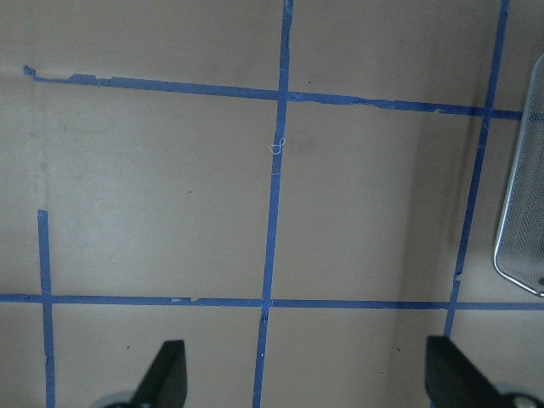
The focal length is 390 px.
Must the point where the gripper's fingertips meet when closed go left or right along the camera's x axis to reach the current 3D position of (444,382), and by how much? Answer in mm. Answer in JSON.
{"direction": "right", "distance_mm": 44}

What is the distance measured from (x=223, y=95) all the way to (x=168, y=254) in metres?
0.184

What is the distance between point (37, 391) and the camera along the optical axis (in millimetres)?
452

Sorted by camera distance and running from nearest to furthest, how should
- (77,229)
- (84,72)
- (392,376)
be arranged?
(84,72) → (77,229) → (392,376)

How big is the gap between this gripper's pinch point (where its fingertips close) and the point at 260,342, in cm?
33.4

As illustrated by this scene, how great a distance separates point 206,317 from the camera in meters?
0.458

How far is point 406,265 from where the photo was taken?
1.557 feet

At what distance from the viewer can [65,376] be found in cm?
45.3

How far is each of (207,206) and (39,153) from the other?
178mm

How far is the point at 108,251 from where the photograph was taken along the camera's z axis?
428 mm

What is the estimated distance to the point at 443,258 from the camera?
479 mm

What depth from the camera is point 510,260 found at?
0.461 meters

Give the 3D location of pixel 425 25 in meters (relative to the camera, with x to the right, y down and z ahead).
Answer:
(0.158, -0.188, 0.418)

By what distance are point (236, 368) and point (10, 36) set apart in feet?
1.408

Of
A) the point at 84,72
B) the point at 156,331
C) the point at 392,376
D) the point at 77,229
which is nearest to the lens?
the point at 84,72

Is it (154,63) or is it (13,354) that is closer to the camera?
(154,63)

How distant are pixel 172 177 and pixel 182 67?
11.3 cm

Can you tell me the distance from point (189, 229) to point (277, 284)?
0.120 meters

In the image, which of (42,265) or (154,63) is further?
(42,265)

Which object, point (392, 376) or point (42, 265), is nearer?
point (42, 265)

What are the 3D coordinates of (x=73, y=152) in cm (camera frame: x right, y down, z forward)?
(-20.9, -5.0, 40.3)

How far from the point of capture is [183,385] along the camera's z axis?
0.141 metres

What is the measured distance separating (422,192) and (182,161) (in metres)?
0.274

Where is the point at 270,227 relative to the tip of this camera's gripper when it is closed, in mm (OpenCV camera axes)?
(-18, -31, 285)

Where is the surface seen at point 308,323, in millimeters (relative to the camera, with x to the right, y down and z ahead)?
(38, 147, 475)

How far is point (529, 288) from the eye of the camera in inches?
17.09

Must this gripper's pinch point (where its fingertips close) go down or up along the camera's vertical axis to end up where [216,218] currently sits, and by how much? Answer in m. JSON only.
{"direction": "up", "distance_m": 0.042}
